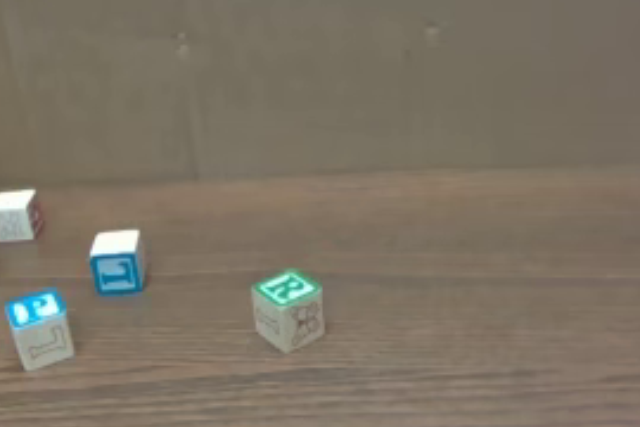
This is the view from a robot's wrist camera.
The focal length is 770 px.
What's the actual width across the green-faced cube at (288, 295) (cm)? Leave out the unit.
3.8

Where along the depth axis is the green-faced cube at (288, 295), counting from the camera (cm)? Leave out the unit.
41.7

